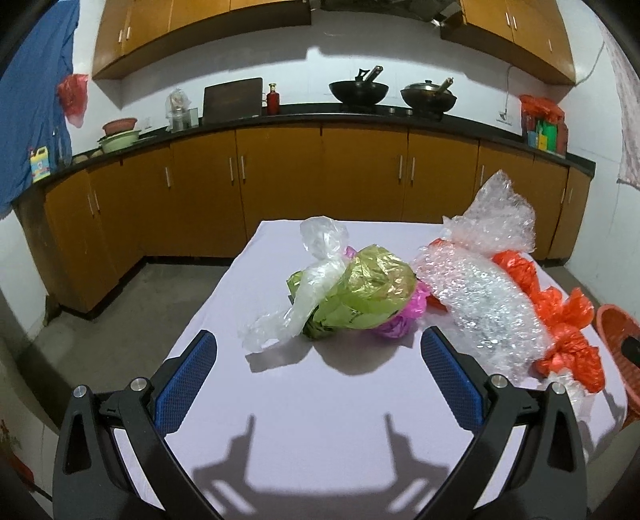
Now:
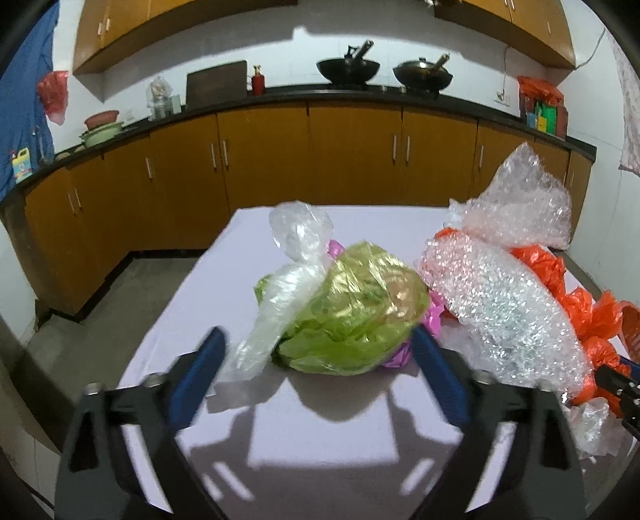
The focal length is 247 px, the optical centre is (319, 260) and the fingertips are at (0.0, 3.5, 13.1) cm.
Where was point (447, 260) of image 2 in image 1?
[434, 261]
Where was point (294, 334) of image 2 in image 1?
[324, 305]
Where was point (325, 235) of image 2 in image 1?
[344, 242]
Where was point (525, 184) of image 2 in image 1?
[498, 203]
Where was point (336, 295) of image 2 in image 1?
[354, 278]
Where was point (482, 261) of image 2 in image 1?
[461, 262]
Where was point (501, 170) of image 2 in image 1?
[480, 192]
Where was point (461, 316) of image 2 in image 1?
[441, 298]
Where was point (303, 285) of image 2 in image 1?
[329, 274]
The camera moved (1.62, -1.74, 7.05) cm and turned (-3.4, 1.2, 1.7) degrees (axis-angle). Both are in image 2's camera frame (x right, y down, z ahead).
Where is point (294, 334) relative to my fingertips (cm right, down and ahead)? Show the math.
Match in image 1: (324, 305)
Lens distortion: small
With the camera's turn undone = (324, 305) rotated by (3.4, -1.2, -1.7) degrees = (320, 290)
Disparity in y = 290 − 334 = -44 px
Pixels from centre = 290 − 260 = 30 px
Depth = (focal length × move down − pixels from centre × move ahead) ÷ disparity = (247 × (-1.74) − 30 × 7.05) ÷ (-44) = (-429.78 − 211.5) ÷ (-44) = -641.28 ÷ (-44) = 14.6 cm
Right of the camera = (x − centre x) × depth ÷ focal length = (294 − 319) × 14.6 ÷ 247 = -1.5 cm
Down from the camera = (y − centre y) × depth ÷ focal length = (334 − 260) × 14.6 ÷ 247 = 4.4 cm
From the fingertips = (right, down, depth) − fingertips = (-1.5, 4.4, 14.6) − (0.0, 3.5, 13.1) = (-1.5, 0.9, 1.5) cm
Between the fingers? maybe
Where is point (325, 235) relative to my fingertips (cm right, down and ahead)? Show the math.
Match in image 1: (344, 242)
Lens distortion: small
With the camera's turn undone = (344, 242) rotated by (3.4, -1.2, -1.7) degrees = (338, 227)
Disparity in x = 338 − 325 = 13 px
Pixels from centre = 338 − 319 = 19 px
Depth = (focal length × move right − pixels from centre × move ahead) ÷ disparity = (247 × 1.62 − 19 × 7.05) ÷ 13 = (400.14 − 133.95) ÷ 13 = 266.19 ÷ 13 = 20.5 cm
Right of the camera = (x − centre x) × depth ÷ focal length = (325 − 319) × 20.5 ÷ 247 = 0.5 cm
Down from the camera = (y − centre y) × depth ÷ focal length = (235 − 260) × 20.5 ÷ 247 = -2.1 cm
From the fingertips = (right, down, depth) − fingertips = (0.5, -2.1, 20.5) − (0.0, 3.5, 13.1) = (0.5, -5.6, 7.4) cm
Between the fingers? no
